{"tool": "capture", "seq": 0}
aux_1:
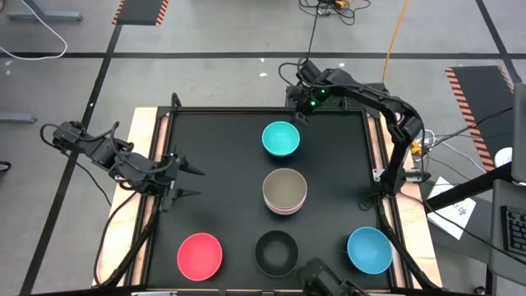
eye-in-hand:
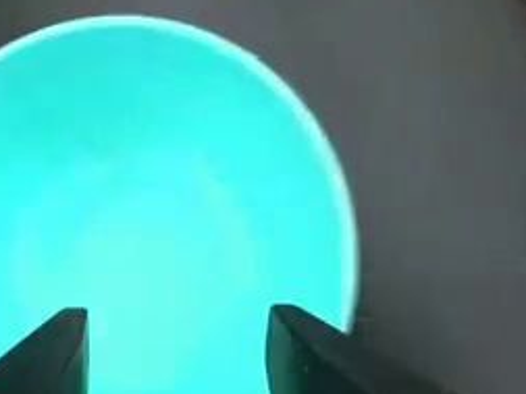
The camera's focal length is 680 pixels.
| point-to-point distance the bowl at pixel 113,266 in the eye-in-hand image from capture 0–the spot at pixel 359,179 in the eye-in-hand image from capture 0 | 101 mm |
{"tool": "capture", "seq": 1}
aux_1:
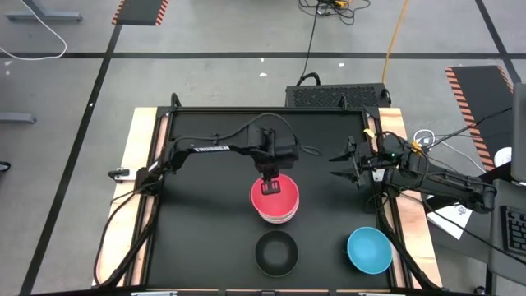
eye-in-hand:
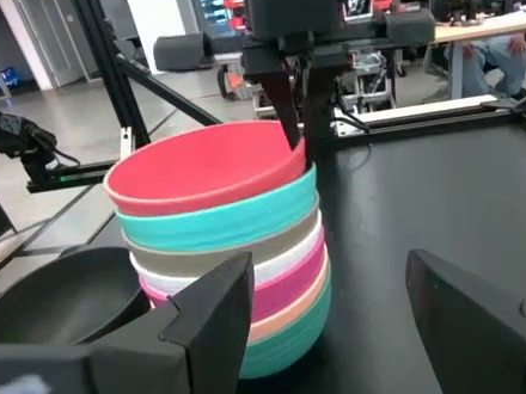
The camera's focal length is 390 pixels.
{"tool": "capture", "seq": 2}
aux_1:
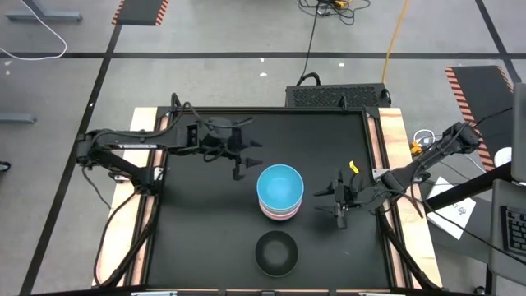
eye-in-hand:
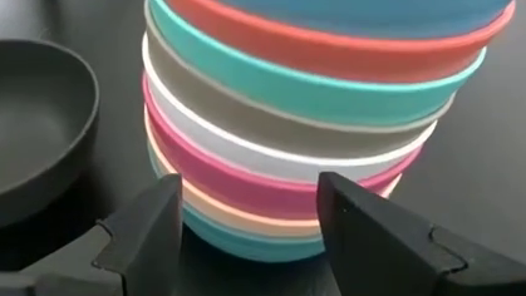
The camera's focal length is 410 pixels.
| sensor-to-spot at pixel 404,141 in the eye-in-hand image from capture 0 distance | 276 mm |
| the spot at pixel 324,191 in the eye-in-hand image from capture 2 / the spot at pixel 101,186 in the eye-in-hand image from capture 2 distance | 234 mm |
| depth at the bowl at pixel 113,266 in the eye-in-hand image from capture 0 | 255 mm |
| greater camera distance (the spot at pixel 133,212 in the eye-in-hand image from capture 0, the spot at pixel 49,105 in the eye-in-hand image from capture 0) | the spot at pixel 133,212 in the eye-in-hand image from capture 0 |
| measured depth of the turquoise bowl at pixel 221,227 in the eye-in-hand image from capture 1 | 229 mm |
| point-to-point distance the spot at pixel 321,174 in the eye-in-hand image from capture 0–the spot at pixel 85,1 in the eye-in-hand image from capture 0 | 161 mm |
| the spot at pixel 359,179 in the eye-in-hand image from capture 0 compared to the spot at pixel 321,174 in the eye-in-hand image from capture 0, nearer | the spot at pixel 321,174 in the eye-in-hand image from capture 0 |
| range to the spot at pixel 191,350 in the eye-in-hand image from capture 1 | 59 mm |
